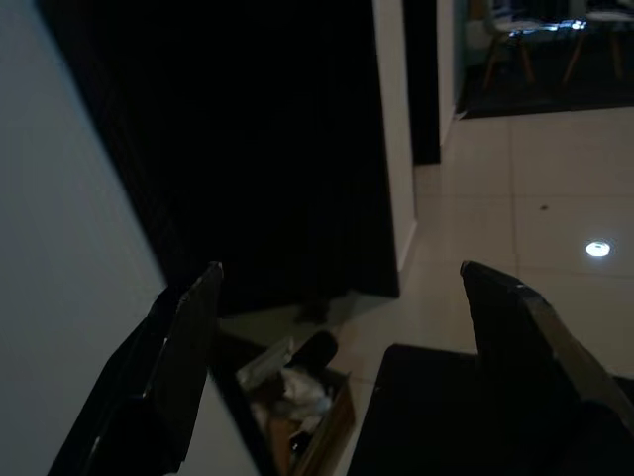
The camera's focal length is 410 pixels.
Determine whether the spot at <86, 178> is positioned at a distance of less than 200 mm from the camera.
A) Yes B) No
B)
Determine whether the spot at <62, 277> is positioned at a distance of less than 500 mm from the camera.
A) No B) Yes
B)
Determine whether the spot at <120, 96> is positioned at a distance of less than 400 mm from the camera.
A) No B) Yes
B)
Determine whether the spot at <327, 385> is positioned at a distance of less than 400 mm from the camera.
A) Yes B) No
B)
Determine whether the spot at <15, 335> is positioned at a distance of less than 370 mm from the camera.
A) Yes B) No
A)
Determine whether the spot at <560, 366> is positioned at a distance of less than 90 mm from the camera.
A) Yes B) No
A)
